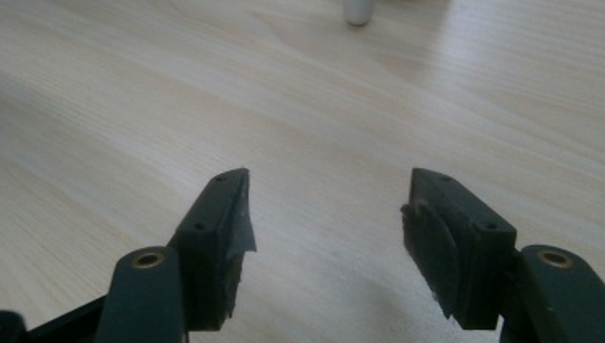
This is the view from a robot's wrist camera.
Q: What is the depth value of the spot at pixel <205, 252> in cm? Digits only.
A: 6.9
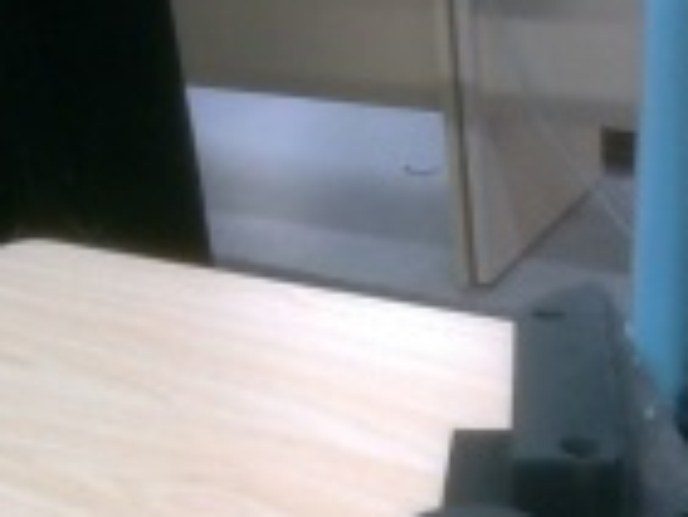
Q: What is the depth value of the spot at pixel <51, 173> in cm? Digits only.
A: 151.8
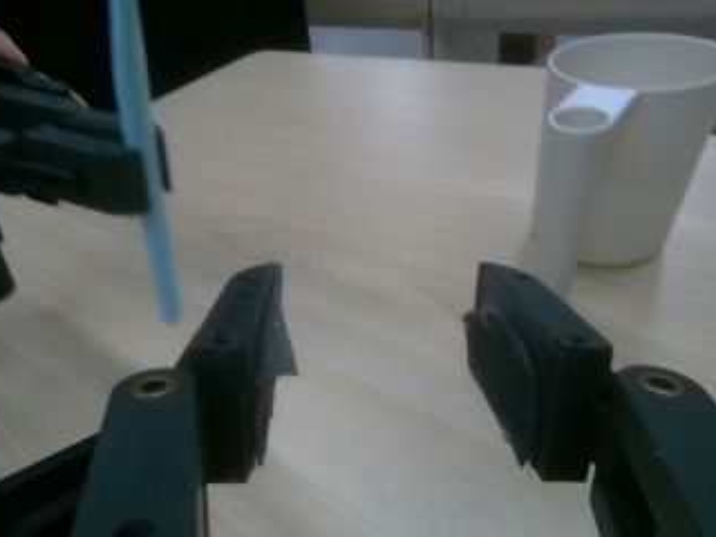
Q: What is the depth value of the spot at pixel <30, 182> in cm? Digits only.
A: 15.3
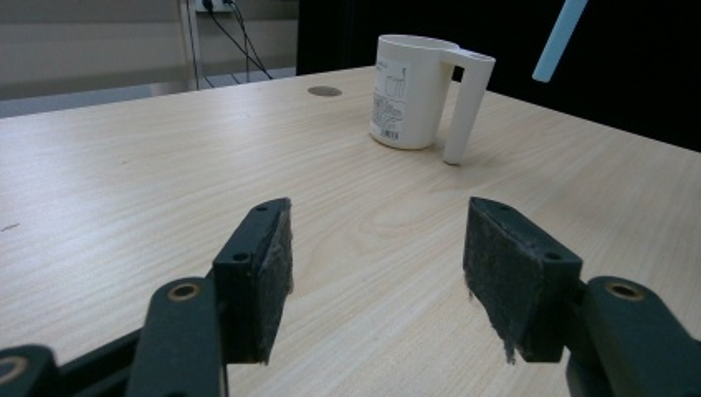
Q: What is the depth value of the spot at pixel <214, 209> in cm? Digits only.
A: 24.2
